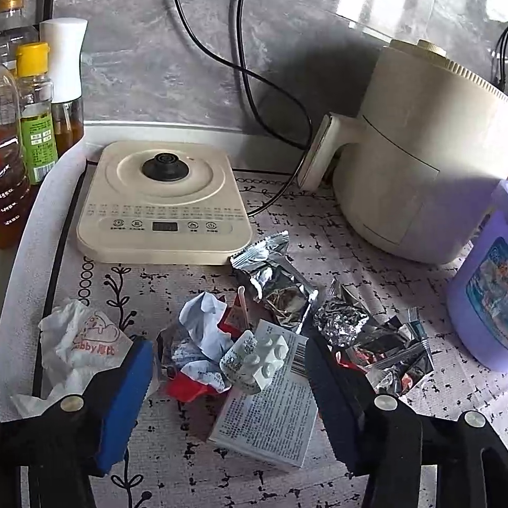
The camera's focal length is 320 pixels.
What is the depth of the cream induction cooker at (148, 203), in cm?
34.4
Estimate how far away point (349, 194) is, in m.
0.40
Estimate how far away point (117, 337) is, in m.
0.22
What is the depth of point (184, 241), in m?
0.29
